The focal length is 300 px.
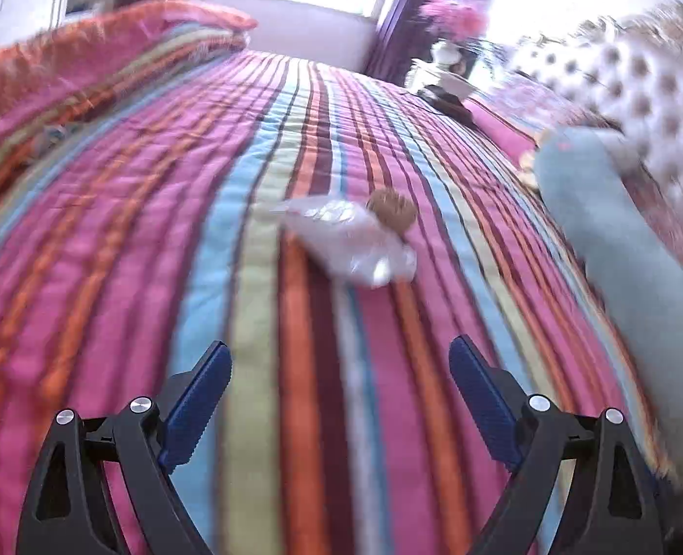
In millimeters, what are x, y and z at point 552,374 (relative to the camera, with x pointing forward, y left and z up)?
(249, -226, -106)

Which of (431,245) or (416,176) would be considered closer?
(431,245)

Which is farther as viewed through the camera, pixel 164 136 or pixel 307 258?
pixel 164 136

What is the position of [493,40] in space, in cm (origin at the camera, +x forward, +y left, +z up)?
(115.7, -89.6, 136.6)

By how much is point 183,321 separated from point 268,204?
0.152 meters

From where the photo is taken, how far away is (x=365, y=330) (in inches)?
8.95

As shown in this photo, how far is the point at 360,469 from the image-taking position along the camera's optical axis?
158mm

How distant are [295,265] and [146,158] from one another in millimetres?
243

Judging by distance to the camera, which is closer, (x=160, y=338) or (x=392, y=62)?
(x=160, y=338)

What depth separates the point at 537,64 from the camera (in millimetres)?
858

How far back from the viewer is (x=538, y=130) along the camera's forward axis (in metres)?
0.736

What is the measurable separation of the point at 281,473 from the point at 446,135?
32.85 inches

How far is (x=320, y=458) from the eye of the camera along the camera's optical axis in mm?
156

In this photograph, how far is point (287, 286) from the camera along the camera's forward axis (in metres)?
0.234

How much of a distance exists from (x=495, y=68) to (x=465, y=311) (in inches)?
67.21

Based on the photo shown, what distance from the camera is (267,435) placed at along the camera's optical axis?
6.19 inches

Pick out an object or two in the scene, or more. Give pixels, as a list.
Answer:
- crumpled clear plastic wrapper [354,242]

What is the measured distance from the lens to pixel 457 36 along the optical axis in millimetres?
1205
